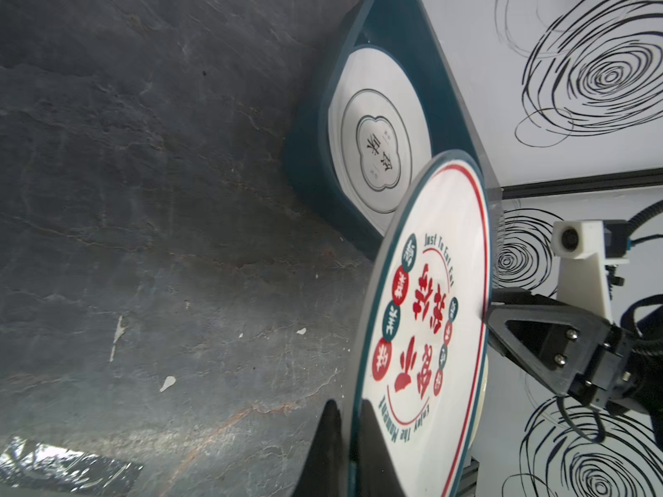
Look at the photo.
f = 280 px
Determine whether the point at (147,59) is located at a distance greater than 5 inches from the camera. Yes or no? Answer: Yes.
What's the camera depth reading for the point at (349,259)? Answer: 12.9 inches.
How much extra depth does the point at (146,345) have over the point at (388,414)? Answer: 2.4 inches.
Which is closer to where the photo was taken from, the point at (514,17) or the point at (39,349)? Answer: The point at (39,349).
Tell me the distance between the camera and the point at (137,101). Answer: 7.3 inches.
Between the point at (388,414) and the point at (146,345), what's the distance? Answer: 6.3 inches.
